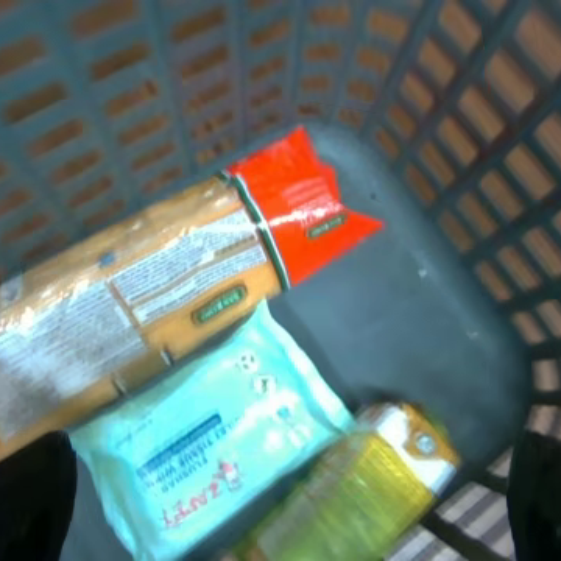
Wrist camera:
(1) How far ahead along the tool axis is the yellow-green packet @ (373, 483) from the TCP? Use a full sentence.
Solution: The forward offset of the yellow-green packet @ (373, 483) from the gripper's fingertips along the tool axis is 9.6 cm.
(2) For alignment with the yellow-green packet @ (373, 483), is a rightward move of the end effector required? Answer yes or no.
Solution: Yes
